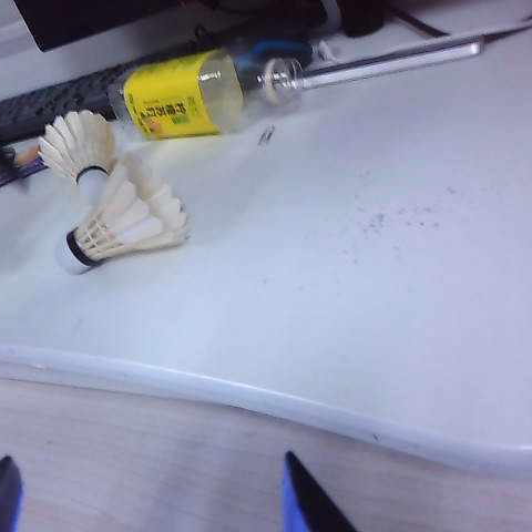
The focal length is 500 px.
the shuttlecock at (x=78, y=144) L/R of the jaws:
left
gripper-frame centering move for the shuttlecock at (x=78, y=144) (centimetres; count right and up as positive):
(-10.0, -5.2)
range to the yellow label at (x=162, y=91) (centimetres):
41.7
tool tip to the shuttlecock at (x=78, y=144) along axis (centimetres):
34.2
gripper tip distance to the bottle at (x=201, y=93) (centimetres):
34.8
